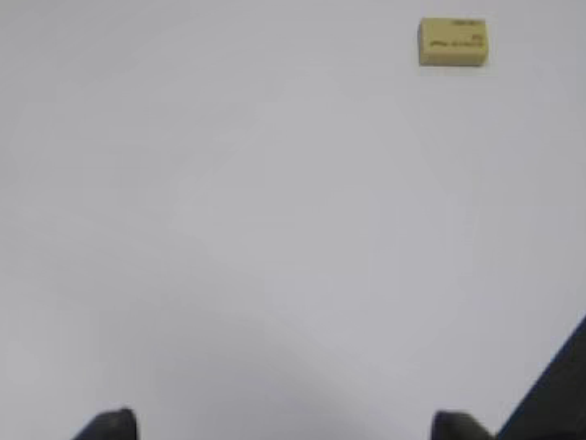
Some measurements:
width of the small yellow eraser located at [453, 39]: 1.3 in.
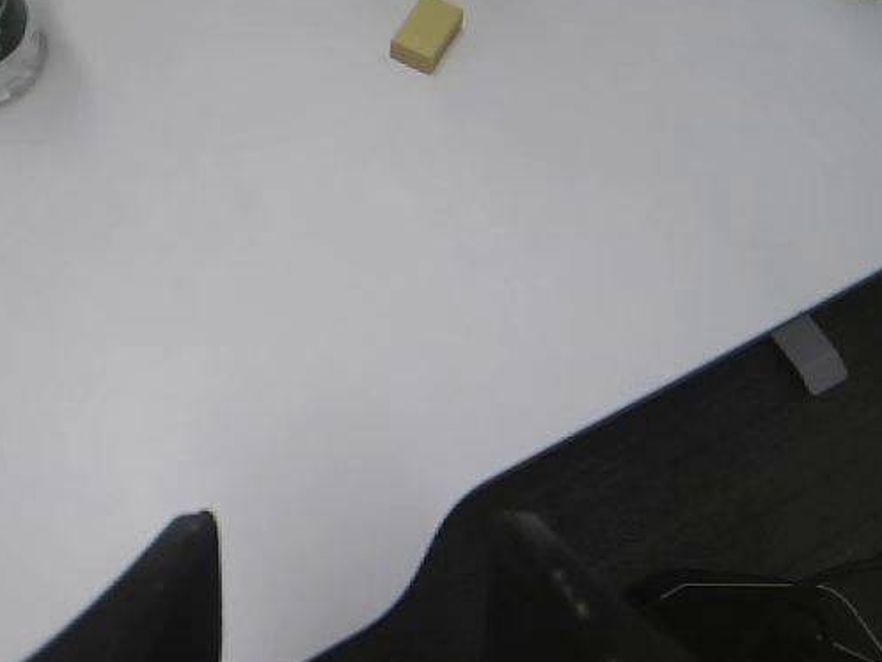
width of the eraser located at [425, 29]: 0.9 in.
